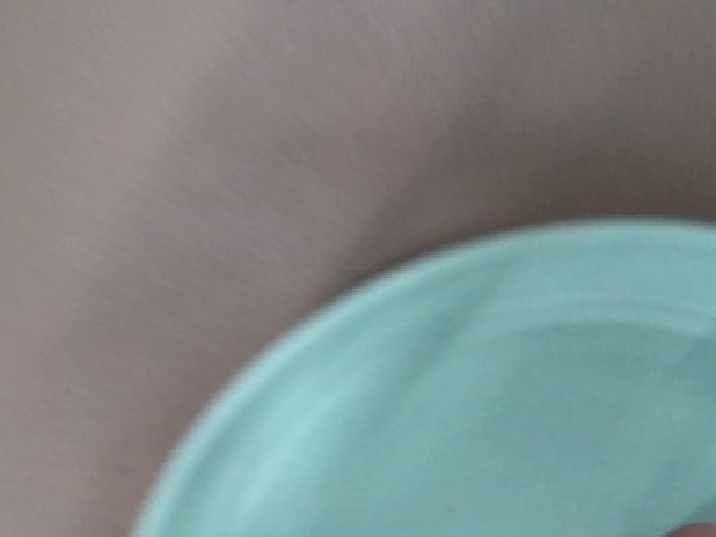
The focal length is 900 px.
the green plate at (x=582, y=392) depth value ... 179 mm
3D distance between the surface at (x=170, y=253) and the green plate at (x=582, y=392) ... 88 mm
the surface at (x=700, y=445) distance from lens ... 180 mm
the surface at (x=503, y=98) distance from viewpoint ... 178 mm
